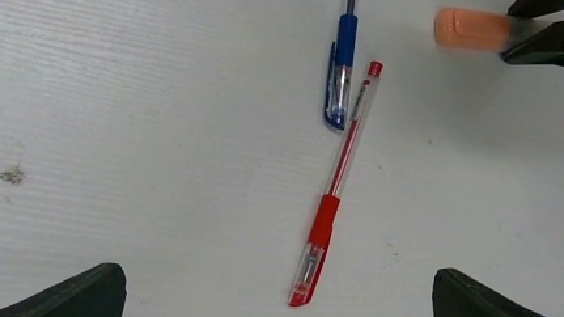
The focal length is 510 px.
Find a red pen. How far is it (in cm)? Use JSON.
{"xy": [316, 252], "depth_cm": 28.9}
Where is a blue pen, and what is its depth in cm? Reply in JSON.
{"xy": [342, 58], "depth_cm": 28.9}
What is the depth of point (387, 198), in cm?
30.9
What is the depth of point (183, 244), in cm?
26.9
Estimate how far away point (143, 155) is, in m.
0.260
